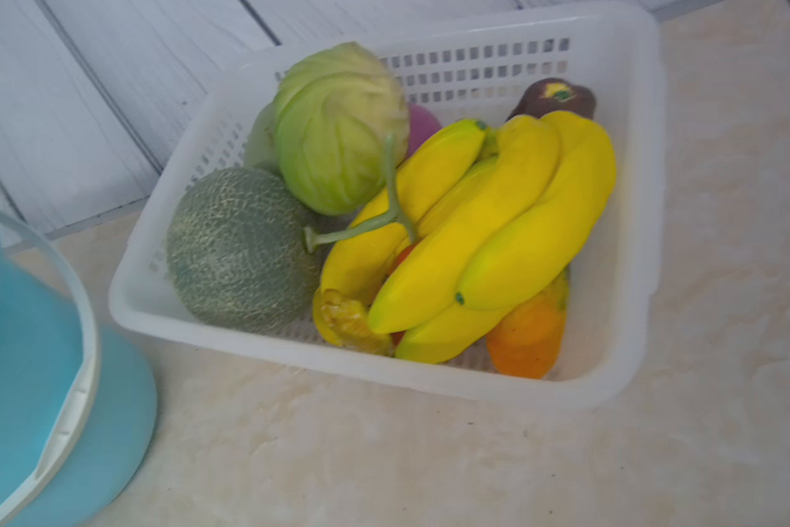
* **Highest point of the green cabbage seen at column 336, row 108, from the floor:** 15.0 cm
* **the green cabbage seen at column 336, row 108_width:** 8.7 cm
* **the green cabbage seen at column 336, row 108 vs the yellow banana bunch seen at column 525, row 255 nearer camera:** The yellow banana bunch
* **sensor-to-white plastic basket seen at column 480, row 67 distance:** 32.8 cm
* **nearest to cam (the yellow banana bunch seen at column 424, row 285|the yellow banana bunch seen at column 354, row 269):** The yellow banana bunch seen at column 424, row 285
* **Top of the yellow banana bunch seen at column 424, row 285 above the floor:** 12.5 cm
